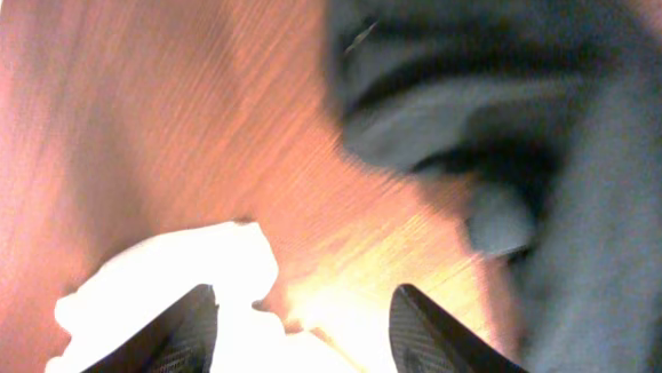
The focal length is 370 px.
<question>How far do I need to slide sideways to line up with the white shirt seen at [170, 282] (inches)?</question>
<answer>left 5.8 in</answer>
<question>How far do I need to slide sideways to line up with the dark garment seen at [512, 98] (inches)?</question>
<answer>right 5.2 in</answer>
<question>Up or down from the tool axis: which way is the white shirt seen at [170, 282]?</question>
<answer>down</answer>
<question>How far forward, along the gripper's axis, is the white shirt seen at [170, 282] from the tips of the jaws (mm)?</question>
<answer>roughly 247 mm</answer>
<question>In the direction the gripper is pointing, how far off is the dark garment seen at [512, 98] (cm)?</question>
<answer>roughly 16.0 cm</answer>
